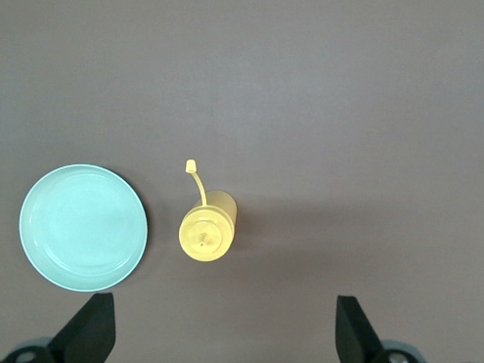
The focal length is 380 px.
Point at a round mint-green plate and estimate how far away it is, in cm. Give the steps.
Location: (82, 221)
Edge pixels: (20, 227), (147, 227)
Size in the image = 147 - 20 = 127 px
Actual size: about 19.7 cm
Distance = focal length * actual size / size in the image = 380 * 19.7 / 127 = 58.9 cm
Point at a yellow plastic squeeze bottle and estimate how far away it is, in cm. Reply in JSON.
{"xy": [206, 228], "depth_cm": 42.3}
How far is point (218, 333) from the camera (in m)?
0.610
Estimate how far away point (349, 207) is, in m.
0.591
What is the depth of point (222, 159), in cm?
59.1
